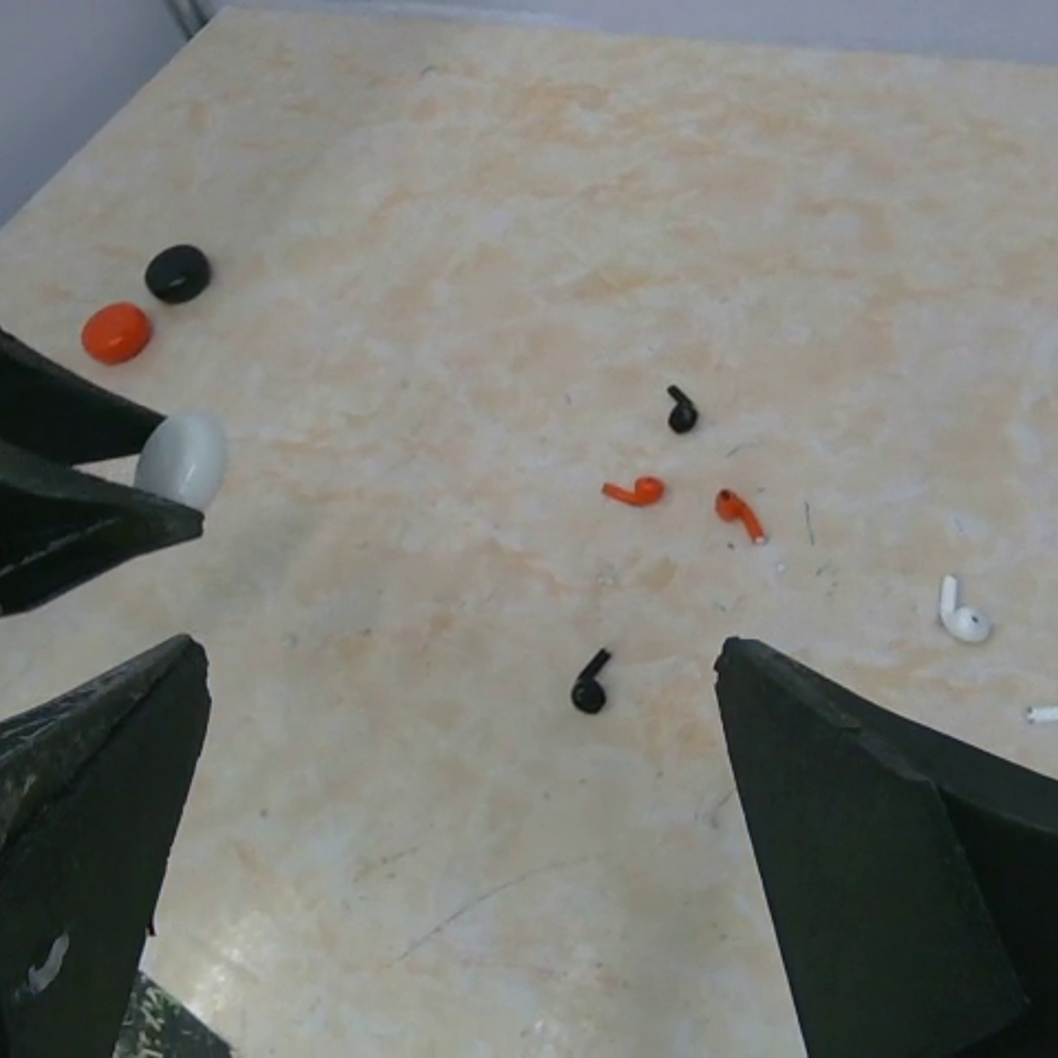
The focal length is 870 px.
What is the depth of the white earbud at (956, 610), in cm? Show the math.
True span ≈ 2.6 cm
Opposite edges: (941, 591), (979, 640)
Span in pixels = √((979 − 941)² + (640 − 591)²) = 62 px
Depth = focal length × true span / span in pixels = 870 × 2.6 / 62 = 36.5 cm
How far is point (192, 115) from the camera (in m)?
0.77
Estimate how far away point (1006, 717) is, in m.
0.35
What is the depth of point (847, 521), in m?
0.41
